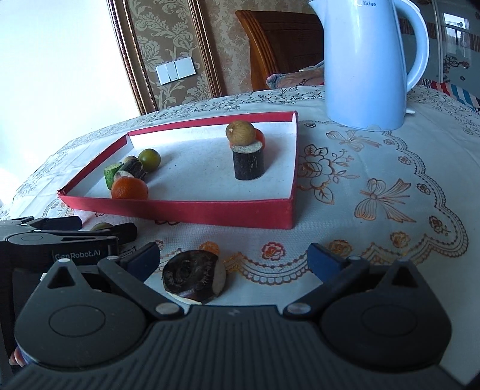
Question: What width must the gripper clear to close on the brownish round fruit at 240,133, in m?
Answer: Somewhere near 0.030 m.

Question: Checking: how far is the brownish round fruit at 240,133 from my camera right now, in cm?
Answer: Around 21.3 cm.

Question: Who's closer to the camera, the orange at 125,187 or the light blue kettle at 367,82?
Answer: The orange is nearer the lens.

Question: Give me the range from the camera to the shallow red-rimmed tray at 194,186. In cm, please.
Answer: Maybe 25.1 cm.

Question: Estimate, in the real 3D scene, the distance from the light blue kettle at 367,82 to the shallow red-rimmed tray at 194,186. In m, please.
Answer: The distance is about 0.281 m.

